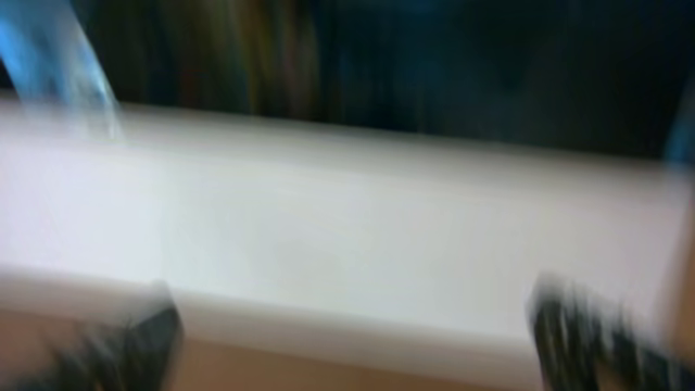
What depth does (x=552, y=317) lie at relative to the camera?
86 mm

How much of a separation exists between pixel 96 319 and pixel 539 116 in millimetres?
874

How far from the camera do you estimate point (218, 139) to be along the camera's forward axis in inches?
26.00

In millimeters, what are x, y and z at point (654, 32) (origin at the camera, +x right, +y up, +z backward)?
(488, 254, -550)

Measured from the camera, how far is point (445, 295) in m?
0.694

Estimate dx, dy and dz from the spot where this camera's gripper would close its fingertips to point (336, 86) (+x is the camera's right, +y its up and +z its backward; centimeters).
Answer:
(-1.4, 22.3, -52.5)

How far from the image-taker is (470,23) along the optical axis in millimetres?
575

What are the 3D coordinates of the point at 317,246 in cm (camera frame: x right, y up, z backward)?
(-5.2, -10.3, -69.5)

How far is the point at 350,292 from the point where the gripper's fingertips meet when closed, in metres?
0.642

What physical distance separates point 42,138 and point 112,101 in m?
0.178

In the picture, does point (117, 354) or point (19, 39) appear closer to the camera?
point (117, 354)

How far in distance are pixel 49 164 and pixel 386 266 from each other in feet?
2.338

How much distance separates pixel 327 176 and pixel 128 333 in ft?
1.916

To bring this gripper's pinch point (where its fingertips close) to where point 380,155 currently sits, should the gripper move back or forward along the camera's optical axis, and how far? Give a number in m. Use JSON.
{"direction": "forward", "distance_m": 0.541}

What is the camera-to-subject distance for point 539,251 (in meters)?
0.650

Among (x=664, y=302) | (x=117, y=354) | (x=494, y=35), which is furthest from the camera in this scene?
(x=664, y=302)

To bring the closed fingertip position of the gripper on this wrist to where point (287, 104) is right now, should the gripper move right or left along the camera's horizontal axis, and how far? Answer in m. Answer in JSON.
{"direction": "left", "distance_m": 0.103}

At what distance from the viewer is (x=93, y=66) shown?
651 mm

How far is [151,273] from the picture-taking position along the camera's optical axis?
0.753m

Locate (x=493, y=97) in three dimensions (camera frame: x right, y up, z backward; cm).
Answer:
(25.5, 16.5, -60.0)

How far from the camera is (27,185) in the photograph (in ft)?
2.391

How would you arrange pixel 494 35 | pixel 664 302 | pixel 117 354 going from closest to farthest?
pixel 117 354, pixel 494 35, pixel 664 302

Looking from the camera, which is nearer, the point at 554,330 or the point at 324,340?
the point at 554,330

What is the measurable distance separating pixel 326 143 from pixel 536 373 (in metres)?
0.561

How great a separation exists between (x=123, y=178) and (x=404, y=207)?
22.06 inches

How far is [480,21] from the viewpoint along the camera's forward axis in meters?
0.574

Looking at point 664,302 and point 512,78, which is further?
point 664,302
